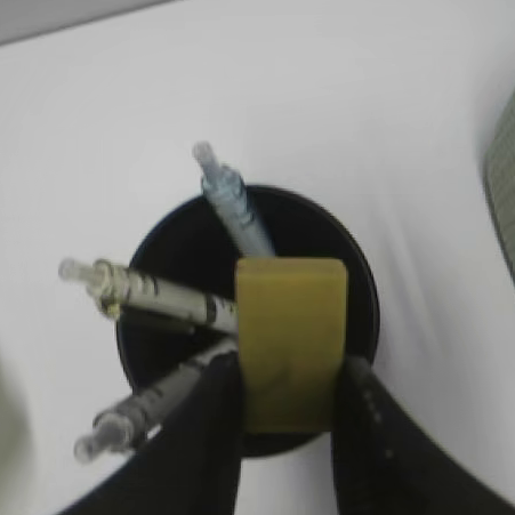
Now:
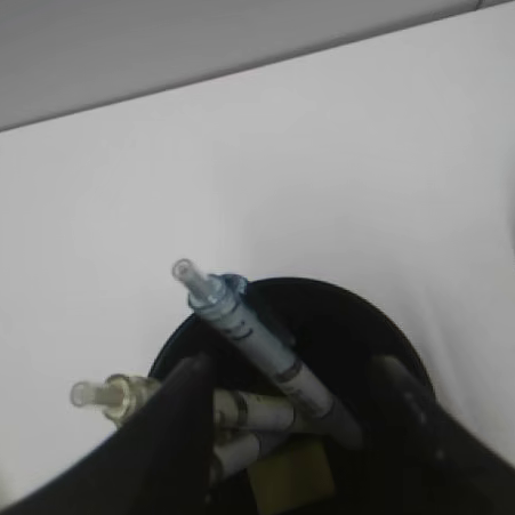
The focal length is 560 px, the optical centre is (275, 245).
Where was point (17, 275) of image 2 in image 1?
[15, 185]
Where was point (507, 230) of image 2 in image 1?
[472, 144]
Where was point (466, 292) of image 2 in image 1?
[430, 202]
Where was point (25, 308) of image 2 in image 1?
[24, 215]
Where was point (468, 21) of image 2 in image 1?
out of view
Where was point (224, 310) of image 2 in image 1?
moved
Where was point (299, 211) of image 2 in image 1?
[277, 127]
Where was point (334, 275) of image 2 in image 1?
[308, 187]
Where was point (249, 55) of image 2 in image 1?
out of view
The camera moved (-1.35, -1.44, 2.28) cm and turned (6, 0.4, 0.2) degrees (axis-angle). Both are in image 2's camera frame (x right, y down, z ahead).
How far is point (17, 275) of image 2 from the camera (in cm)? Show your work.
In image 1: (15, 185)
Lens distortion: small
Corrected for the turn = (15, 185) rotated by (-6, -0.4, -0.2) degrees = (12, 245)
Disparity in y = 245 - 275 = -30 px
Pixels from centre = 245 - 245 = 0 px
Depth = (focal length * move down - pixels from centre * move ahead) / disparity = (560 * (-1.44) - 0 * 2.28) / (-30) = (-806.4 - 0) / (-30) = -806.4 / (-30) = 26.9 cm
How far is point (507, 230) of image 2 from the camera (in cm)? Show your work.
In image 1: (472, 144)
Lens distortion: small
Corrected for the turn = (472, 144) rotated by (-6, -0.4, -0.2) degrees = (465, 203)
Disparity in x = 465 - 507 = -42 px
Pixels from centre = 465 - 275 = 190 px
Depth = (focal length * move right - pixels from centre * move ahead) / disparity = (560 * (-1.35) - 190 * 2.28) / (-42) = (-756 - 433.2) / (-42) = -1189.2 / (-42) = 28.3 cm
